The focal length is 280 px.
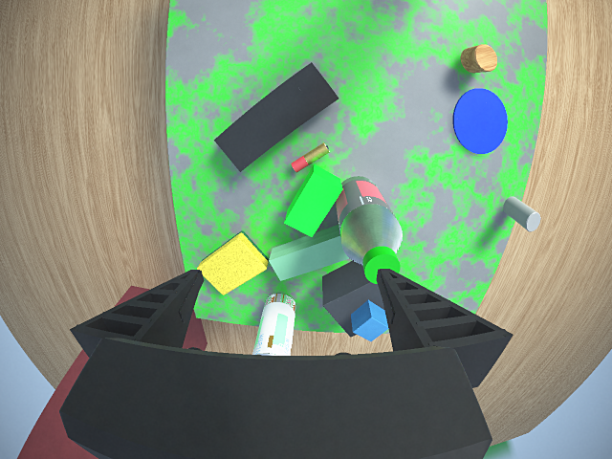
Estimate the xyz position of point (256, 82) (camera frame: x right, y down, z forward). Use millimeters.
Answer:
(-61, -182, 306)

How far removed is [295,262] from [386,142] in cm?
20.2

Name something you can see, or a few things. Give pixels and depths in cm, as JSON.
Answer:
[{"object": "block", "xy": [313, 201], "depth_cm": 32.6}, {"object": "sponge", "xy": [233, 263], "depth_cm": 39.5}, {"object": "cube", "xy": [369, 321], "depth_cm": 33.1}, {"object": "box", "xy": [348, 294], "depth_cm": 35.6}, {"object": "bottle", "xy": [368, 227], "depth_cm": 24.1}, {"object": "battery", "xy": [310, 157], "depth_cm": 33.3}]

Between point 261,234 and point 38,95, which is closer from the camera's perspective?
point 261,234

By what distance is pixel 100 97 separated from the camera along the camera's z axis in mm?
973

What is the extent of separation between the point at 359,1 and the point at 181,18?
23.0cm

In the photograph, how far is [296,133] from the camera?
0.334 m

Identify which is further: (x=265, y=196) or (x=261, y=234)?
(x=261, y=234)

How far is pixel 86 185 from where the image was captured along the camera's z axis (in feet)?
3.892

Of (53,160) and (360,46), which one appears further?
(53,160)

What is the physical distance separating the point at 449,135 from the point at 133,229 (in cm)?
149.3

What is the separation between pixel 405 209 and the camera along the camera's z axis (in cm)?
37.3

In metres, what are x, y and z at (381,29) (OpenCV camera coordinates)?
(0.092, -0.245, 0.267)

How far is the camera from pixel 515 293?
4.548ft

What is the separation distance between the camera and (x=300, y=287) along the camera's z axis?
442 mm

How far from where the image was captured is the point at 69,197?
1.221m

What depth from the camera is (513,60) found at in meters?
0.259

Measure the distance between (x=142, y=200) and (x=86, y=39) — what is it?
3.050 feet
